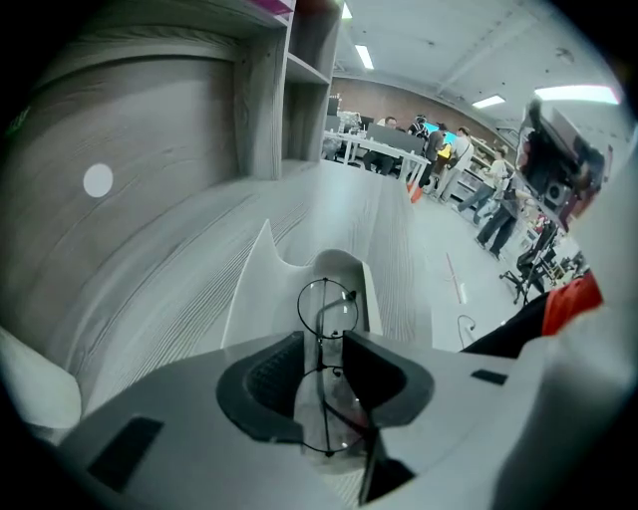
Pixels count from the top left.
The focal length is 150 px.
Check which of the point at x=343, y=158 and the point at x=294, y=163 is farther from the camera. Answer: The point at x=343, y=158.
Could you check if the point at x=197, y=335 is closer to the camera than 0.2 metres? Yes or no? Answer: Yes.
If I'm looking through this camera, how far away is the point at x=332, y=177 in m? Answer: 0.400 metres.
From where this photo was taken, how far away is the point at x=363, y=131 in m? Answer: 1.809 metres.
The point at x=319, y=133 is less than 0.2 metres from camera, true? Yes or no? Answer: No.
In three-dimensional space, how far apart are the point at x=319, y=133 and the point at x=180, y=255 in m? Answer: 0.536 metres.
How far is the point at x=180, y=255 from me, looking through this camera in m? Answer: 0.157 metres.
